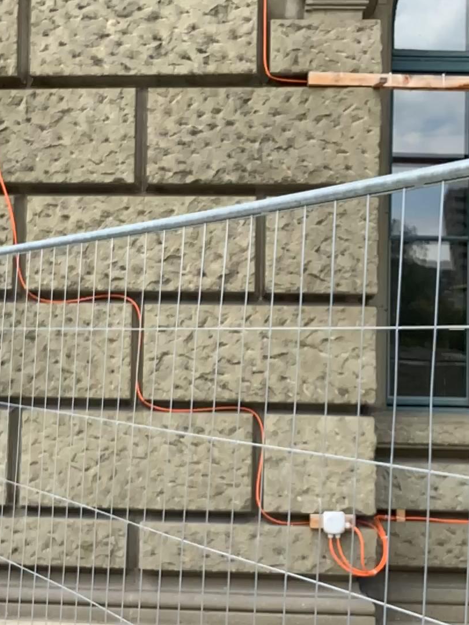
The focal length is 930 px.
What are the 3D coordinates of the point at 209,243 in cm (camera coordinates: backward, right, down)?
(-429, -11, -31)

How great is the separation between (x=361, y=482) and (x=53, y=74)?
2422mm

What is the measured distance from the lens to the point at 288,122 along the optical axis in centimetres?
438

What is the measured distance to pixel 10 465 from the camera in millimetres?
4319

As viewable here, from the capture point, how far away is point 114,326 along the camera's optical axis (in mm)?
4132

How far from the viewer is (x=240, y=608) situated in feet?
13.6

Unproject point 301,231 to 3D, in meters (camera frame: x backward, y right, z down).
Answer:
(-4.28, 0.31, -0.37)

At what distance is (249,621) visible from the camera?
4.14 meters

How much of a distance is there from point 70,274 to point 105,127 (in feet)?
2.46

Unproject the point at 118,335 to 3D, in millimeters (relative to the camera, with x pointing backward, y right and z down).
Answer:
(-4098, -510, 102)

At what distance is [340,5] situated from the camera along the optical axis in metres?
4.42

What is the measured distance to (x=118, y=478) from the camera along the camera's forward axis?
4.20m

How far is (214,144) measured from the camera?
4.40 m

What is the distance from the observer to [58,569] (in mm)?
4292
